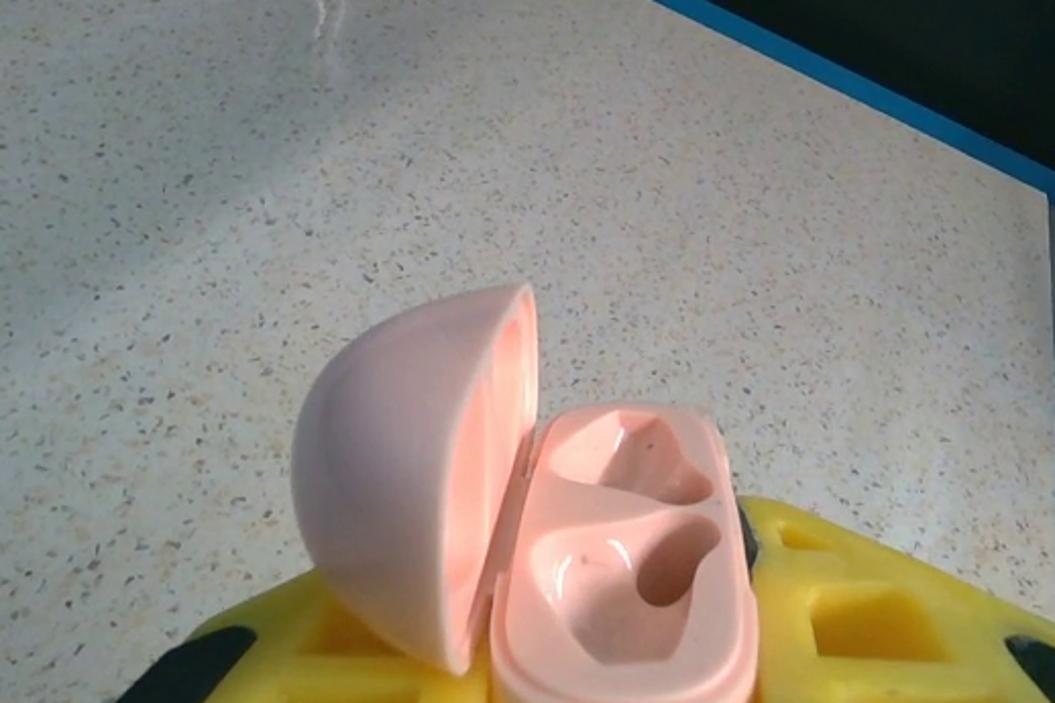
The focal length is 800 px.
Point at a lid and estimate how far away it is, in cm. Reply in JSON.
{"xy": [414, 435], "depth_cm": 5.6}
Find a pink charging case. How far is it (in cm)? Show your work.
Position in the image: (585, 543)
Endpoints: (298, 515), (738, 515)
Apparent span = 738 − 298 = 440 px
True span ≈ 3.8 cm
Distance = focal length × true span ÷ apparent span = 800 × 3.8 ÷ 440 = 6.9 cm
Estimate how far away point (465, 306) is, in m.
0.075
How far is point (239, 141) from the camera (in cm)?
38.2
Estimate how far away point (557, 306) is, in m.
0.365
